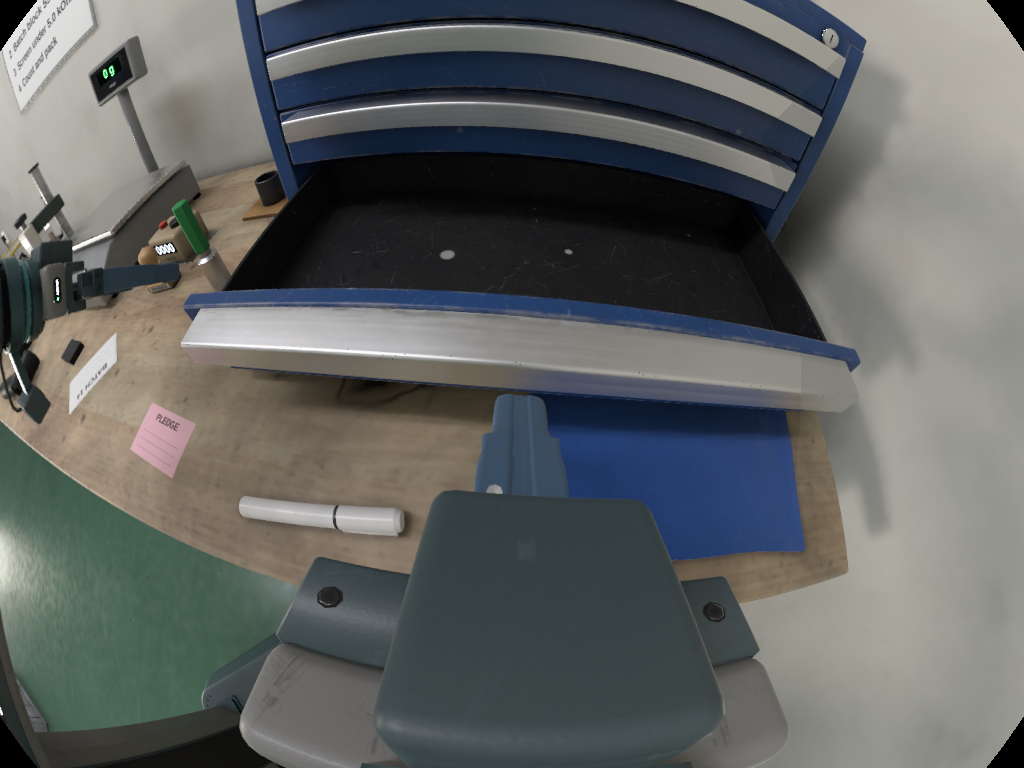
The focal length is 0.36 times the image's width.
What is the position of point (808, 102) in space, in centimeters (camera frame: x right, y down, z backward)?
(29.3, -27.8, -20.0)

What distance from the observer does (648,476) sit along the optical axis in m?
0.267

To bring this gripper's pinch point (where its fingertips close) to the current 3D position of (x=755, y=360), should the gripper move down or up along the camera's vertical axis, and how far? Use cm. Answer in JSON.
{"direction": "up", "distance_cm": 2.8}

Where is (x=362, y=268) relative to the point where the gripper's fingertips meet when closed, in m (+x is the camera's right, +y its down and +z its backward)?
(-0.149, -0.126, -0.159)

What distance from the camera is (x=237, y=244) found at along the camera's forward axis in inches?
16.14

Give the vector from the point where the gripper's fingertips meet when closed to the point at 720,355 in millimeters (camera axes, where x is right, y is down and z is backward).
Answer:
(124, -30, -32)

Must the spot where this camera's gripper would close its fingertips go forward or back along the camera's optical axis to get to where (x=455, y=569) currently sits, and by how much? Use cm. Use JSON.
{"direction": "back", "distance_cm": 13.3}

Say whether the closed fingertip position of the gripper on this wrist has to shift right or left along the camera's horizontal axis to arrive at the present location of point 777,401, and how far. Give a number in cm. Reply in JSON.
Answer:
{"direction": "right", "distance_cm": 17.5}

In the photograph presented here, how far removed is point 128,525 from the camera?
883mm

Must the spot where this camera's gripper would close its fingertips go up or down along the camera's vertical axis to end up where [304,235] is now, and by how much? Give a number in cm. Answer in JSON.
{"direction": "up", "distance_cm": 18.1}

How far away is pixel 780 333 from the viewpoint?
21.3 cm

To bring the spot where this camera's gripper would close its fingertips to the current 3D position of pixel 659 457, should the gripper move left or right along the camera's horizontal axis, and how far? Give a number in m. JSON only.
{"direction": "right", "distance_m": 0.115}

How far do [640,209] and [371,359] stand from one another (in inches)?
14.77

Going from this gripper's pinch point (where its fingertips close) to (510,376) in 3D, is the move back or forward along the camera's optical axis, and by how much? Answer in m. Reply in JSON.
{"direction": "forward", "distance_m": 0.028}

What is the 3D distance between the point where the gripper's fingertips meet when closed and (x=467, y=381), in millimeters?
47

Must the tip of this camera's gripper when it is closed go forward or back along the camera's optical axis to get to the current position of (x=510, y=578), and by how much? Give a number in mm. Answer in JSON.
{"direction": "back", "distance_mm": 133}

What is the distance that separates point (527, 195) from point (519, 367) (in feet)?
0.994

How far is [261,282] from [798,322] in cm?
52.0

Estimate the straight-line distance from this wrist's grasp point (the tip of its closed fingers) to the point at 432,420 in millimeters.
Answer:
137

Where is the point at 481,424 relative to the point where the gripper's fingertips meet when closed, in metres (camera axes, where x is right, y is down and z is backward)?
(-0.027, 0.019, -0.120)
